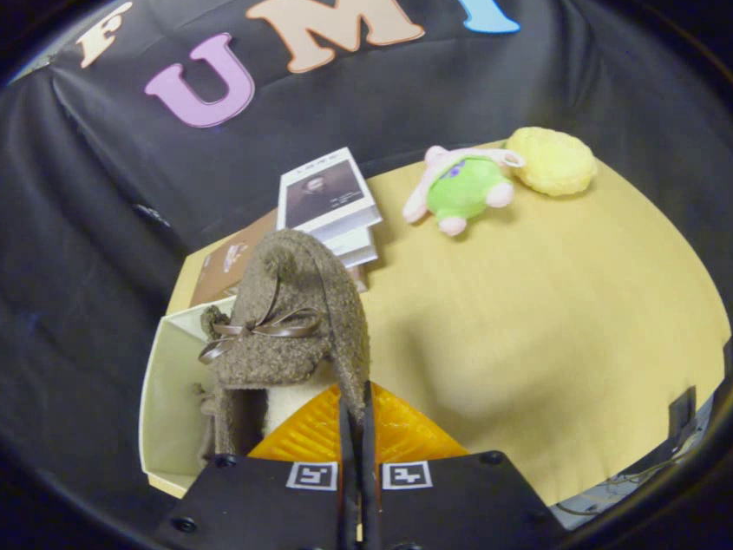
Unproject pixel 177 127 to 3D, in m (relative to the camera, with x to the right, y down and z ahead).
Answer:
(-0.558, -0.507, 0.593)

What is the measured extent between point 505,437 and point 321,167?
61.9 centimetres

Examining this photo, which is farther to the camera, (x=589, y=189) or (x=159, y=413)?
(x=589, y=189)

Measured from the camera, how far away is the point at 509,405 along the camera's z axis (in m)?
0.27

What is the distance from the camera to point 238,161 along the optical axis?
0.73 meters

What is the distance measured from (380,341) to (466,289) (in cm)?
15.0

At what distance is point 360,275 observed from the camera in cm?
44.1

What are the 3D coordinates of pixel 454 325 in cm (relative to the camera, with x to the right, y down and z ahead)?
(11.8, 7.8, 36.4)

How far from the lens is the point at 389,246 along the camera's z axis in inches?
19.73

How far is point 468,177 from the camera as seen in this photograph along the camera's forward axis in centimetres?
39.3

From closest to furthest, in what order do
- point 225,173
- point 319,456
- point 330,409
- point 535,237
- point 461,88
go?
point 319,456 → point 330,409 → point 535,237 → point 461,88 → point 225,173

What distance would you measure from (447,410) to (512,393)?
0.267 ft

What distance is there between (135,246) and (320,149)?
0.68 meters

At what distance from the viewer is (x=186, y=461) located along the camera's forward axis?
24.2 centimetres

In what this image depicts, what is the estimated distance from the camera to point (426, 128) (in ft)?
2.26

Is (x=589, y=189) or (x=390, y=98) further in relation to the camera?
(x=390, y=98)

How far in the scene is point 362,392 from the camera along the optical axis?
4.98 inches

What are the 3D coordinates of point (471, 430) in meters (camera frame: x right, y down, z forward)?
(0.121, 0.204, 0.264)

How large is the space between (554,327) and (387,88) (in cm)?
71.9

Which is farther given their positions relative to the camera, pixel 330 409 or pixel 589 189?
pixel 589 189

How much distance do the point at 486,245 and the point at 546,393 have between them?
0.905ft

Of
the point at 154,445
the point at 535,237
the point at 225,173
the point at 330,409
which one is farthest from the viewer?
the point at 225,173

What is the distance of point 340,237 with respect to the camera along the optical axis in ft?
1.42
